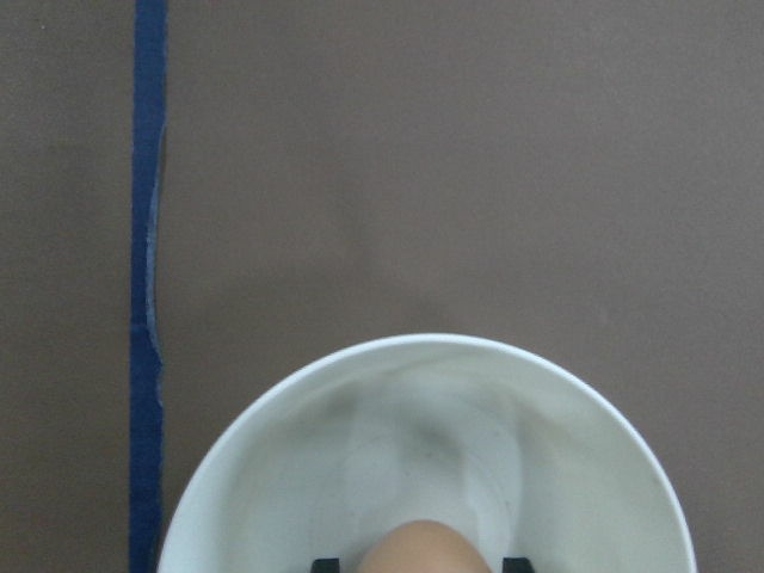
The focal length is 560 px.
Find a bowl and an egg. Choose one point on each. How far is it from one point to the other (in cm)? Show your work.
Bowl: pixel (299, 478), depth: about 16.0 cm
Egg: pixel (429, 548), depth: about 15.7 cm
Gap in the image plane: about 4.2 cm
Depth gap = 16.0 - 15.7 = 0.3 cm
Distance = sqrt(gap in the image plane^2 + depth gap^2) = sqrt(4.2^2 + 0.3^2) = 4.2 cm
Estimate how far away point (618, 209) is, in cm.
17.7
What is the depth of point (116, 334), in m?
0.166
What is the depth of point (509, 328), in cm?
17.4
